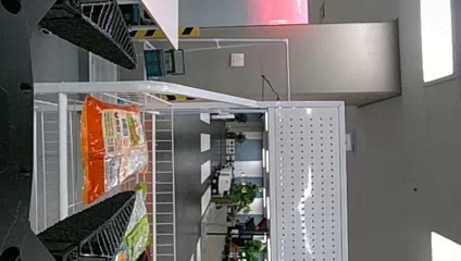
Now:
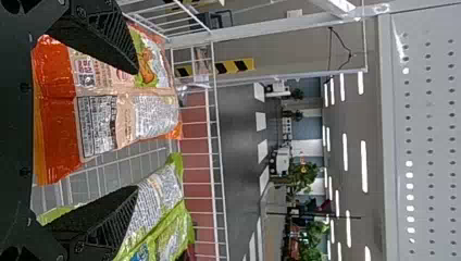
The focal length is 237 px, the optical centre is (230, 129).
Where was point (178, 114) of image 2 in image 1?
[147, 156]
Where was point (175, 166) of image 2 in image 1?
[142, 192]
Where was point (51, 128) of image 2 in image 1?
[92, 175]
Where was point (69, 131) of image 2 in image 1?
[100, 175]
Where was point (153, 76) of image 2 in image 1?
[138, 138]
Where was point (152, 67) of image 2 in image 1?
[137, 132]
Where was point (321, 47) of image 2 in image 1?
[257, 87]
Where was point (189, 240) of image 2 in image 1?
[148, 244]
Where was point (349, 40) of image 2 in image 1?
[279, 84]
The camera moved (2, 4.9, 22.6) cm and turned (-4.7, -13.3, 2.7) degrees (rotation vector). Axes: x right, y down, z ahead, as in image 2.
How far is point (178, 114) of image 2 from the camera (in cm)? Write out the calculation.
Same point in image 1: (147, 156)
Lens distortion: small
With the camera's turn undone = (147, 156) rotated by (4.7, 13.3, -2.7) degrees = (206, 138)
Disparity in x = 206 - 178 = 28 px
Pixels from centre = 206 - 230 = -24 px
Depth = (focal length × move right - pixels from centre × move ahead) / disparity = (237 × 2 - (-24) × 22.6) / 28 = (474 - (-542.4)) / 28 = 1016.4 / 28 = 36.3 cm
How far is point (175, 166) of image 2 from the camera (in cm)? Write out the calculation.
Same point in image 1: (142, 192)
Lens distortion: small
With the camera's turn undone = (142, 192) rotated by (4.7, 13.3, -2.7) degrees = (204, 171)
Disparity in x = 204 - 175 = 29 px
Pixels from centre = 204 - 230 = -26 px
Depth = (focal length × move right - pixels from centre × move ahead) / disparity = (237 × 2 - (-26) × 22.6) / 29 = (474 - (-587.6)) / 29 = 1061.6 / 29 = 36.6 cm
